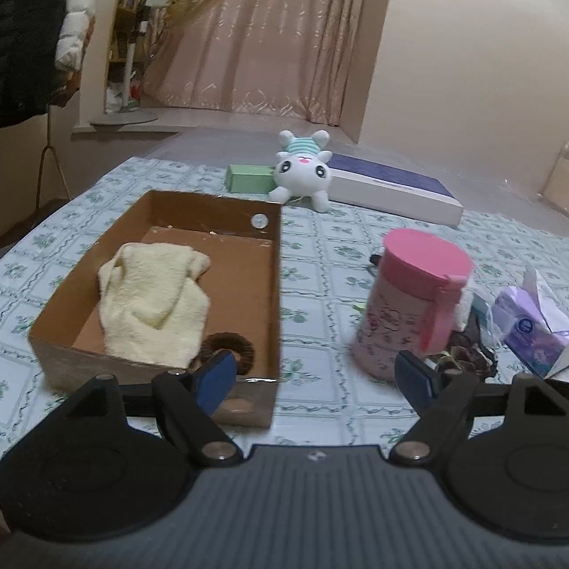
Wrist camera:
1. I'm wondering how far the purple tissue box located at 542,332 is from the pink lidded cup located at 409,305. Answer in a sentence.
It's about 226 millimeters.
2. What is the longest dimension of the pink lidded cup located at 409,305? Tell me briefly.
About 163 millimeters, I think.
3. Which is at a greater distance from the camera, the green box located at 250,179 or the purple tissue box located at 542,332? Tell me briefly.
Probably the green box.
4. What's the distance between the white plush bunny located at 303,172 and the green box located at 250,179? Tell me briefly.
About 125 millimeters apart.
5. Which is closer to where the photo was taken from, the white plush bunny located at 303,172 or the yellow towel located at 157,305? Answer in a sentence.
The closer one is the yellow towel.
